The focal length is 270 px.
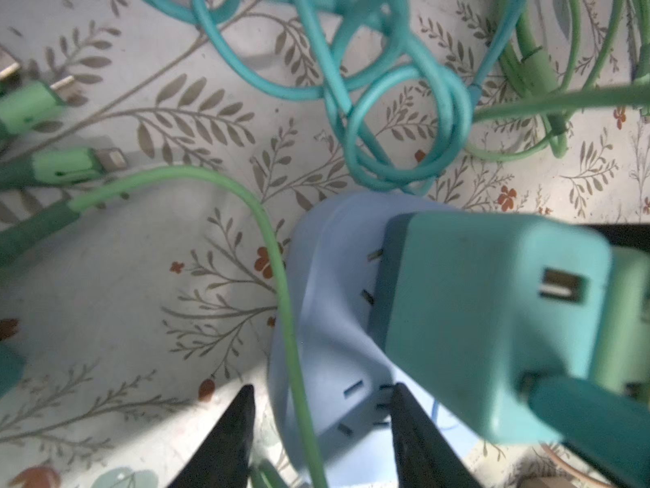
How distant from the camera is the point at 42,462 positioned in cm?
8.5

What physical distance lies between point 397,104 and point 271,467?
15.6 cm

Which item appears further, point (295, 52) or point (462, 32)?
point (462, 32)

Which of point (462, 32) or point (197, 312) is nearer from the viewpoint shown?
point (197, 312)

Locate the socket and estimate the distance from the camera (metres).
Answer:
(328, 304), 0.086 metres

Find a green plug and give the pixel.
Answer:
(632,330)

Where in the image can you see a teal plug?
(480,321)

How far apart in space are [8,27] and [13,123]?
0.087 feet

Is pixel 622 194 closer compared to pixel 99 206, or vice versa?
pixel 99 206

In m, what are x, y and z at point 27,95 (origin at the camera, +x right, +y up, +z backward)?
(-0.079, 0.037, -0.072)

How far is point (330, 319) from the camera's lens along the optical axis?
0.087 meters

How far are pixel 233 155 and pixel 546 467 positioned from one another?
0.910 feet

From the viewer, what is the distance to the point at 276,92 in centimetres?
10.2

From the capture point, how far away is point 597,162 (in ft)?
0.629

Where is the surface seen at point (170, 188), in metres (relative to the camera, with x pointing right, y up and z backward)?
(-0.053, 0.018, -0.093)

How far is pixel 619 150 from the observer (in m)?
0.201

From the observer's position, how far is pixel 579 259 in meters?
0.053

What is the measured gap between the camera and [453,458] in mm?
64

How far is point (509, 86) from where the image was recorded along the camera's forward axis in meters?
0.153

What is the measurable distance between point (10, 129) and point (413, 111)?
0.141 metres
